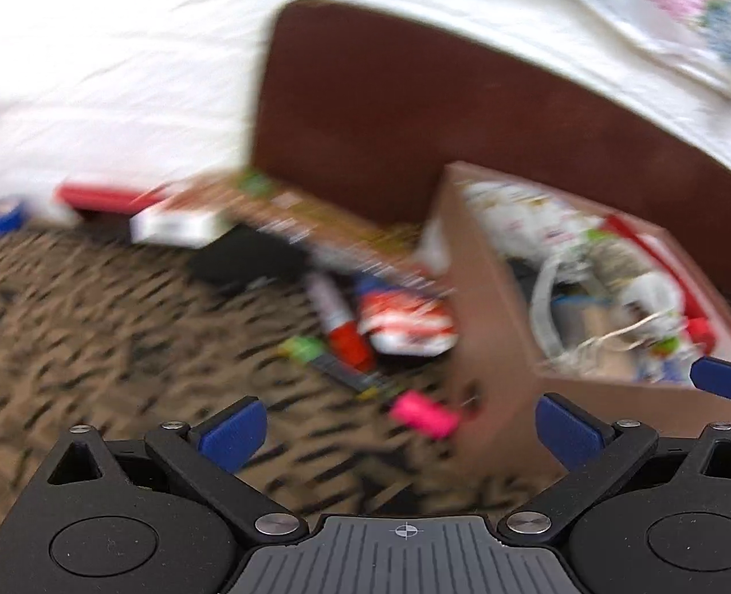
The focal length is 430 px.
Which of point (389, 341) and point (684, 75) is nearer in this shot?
point (389, 341)

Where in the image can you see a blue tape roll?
(5,215)

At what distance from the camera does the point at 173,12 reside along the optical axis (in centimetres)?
30.4

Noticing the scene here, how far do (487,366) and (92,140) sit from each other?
441mm

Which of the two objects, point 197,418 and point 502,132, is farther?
point 502,132

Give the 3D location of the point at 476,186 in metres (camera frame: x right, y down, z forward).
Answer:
(0.099, -0.100, 0.370)

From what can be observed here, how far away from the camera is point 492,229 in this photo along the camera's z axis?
32.9 cm

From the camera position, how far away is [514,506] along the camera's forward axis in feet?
0.86

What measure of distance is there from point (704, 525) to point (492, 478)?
0.25 m

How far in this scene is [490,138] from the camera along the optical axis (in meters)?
0.39

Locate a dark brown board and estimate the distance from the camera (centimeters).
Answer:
(443, 109), 37.5 centimeters

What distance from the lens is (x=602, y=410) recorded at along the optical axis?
0.23 metres

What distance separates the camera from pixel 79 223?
391 millimetres

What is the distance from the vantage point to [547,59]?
0.36 meters

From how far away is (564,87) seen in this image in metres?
0.36

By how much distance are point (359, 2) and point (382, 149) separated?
14.7cm

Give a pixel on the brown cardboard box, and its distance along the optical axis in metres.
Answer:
(492,321), 0.266 metres

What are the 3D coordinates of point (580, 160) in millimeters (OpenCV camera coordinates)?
(232, -151, 410)

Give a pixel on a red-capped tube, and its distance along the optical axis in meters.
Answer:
(340, 321), 0.338 meters

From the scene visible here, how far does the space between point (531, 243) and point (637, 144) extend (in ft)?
0.83

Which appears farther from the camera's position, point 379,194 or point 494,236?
point 379,194

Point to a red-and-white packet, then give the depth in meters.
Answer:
[406, 318], 0.325 meters

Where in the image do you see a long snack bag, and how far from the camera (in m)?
[294,217], 0.328 m
